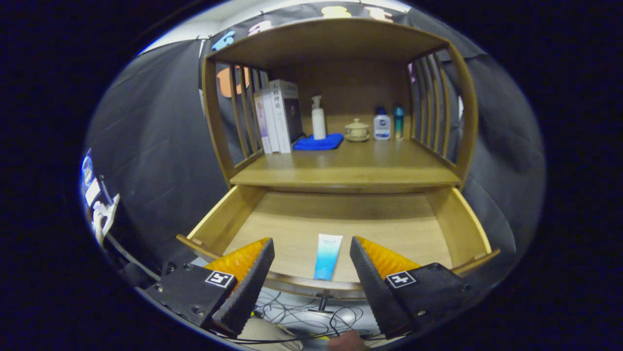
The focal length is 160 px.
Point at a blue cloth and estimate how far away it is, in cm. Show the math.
Pixel: (305, 144)
Edges: (295, 144), (341, 140)
Size in the image = √((341 - 295)² + (144 - 140)²) = 46 px
Actual size ≈ 15.0 cm
Distance from the camera = focal length × actual size / size in the image = 160 × 15.0 / 46 = 52.2 cm
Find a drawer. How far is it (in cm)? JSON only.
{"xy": [422, 223], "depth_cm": 28.1}
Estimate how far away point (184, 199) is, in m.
0.819
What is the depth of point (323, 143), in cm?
46.6
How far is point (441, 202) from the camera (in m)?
0.267
